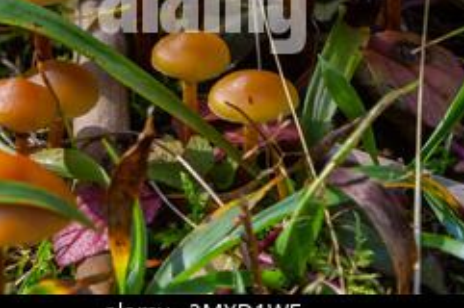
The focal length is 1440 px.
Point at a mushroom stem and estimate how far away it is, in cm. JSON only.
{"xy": [191, 104], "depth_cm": 40.2}
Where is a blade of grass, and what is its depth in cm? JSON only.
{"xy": [24, 20], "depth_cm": 36.4}
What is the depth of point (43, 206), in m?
0.310
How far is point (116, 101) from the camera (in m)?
0.419
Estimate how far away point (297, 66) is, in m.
0.424
